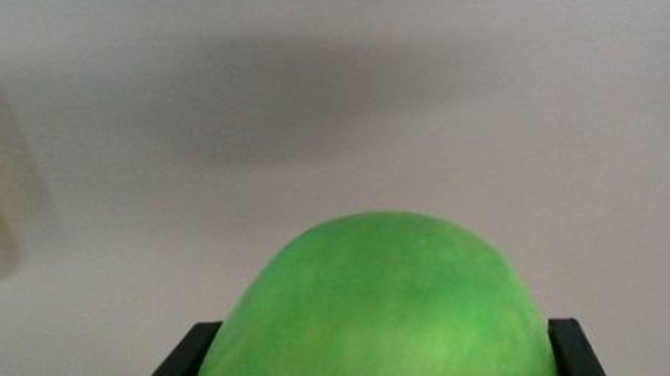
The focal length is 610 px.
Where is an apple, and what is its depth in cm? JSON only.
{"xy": [383, 359], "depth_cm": 10.7}
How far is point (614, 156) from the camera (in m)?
0.37
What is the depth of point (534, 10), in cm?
32.2
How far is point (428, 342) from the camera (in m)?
0.11
